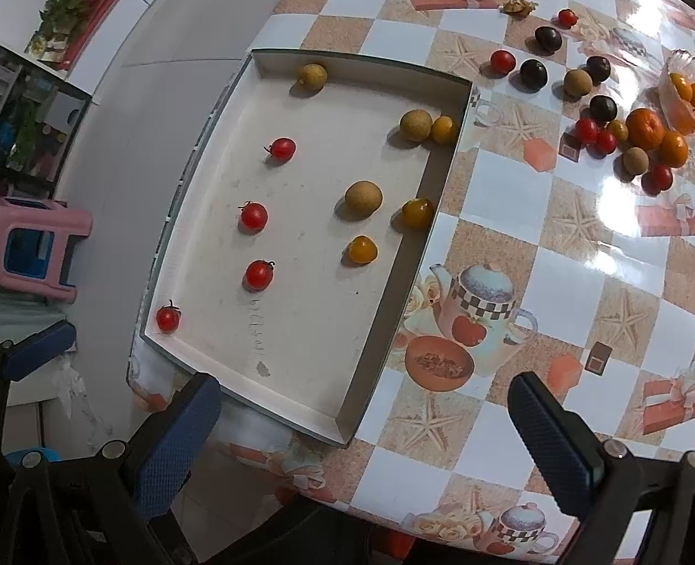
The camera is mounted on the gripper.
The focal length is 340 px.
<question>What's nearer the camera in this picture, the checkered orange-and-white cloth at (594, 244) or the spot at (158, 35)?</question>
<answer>For the checkered orange-and-white cloth at (594, 244) versus the spot at (158, 35), closer to the camera is the checkered orange-and-white cloth at (594, 244).</answer>
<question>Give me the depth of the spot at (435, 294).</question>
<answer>The spot at (435, 294) is at a depth of 250 millimetres.</answer>
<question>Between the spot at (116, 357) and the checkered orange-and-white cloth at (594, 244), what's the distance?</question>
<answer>The checkered orange-and-white cloth at (594, 244) lies at a distance from the spot at (116, 357) of about 1348 millimetres.</answer>
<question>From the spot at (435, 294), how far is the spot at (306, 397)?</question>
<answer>Measured point to point, the spot at (435, 294) and the spot at (306, 397) are 130 millimetres apart.</answer>
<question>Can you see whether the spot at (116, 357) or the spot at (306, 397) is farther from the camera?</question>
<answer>Depth comparison of the spot at (116, 357) and the spot at (306, 397): the farther is the spot at (116, 357).</answer>
